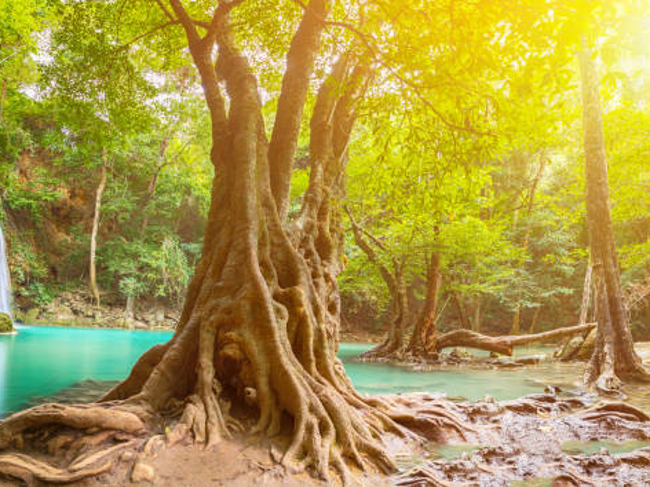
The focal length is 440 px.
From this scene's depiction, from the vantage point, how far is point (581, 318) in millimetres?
15090

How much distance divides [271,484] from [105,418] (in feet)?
4.05

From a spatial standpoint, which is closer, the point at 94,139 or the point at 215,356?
the point at 215,356

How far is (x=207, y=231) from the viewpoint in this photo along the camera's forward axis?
5.06 m

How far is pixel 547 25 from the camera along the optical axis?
10.2 feet

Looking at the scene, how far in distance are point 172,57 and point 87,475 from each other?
24.6 feet

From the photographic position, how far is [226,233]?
4.72m

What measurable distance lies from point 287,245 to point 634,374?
6764 millimetres

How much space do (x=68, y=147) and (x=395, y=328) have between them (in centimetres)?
2049

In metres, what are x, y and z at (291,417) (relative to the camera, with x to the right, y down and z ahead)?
(-0.29, 1.44, 3.60)

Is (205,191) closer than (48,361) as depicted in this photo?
No

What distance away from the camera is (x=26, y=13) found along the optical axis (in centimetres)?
1338

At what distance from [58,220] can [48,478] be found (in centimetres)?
2731

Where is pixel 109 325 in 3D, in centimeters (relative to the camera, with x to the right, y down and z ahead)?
(-1183, 449, 2312)

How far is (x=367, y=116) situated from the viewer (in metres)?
5.68

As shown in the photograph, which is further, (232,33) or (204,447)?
(232,33)

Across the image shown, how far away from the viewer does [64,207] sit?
2529cm

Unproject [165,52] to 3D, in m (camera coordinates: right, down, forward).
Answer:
(-2.89, -3.45, 7.71)

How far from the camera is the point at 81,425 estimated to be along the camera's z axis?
9.31 ft

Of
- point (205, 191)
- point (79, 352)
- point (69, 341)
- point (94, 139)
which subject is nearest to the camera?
point (94, 139)

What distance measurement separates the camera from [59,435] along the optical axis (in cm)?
279

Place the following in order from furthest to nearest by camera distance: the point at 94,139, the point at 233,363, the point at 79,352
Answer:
the point at 79,352 > the point at 94,139 > the point at 233,363

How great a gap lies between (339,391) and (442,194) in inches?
120
